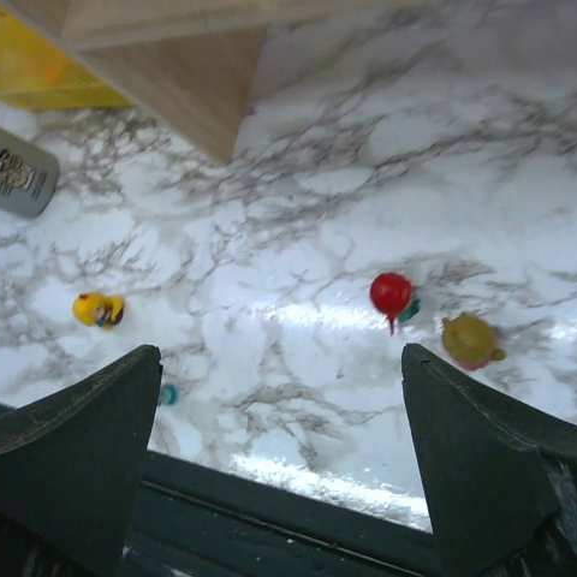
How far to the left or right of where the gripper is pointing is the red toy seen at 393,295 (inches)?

3.1 inches right, roughly.

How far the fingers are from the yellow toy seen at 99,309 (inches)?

Looks like 16.9 inches.

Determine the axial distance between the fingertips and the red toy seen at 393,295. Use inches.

Around 5.8 inches to go.

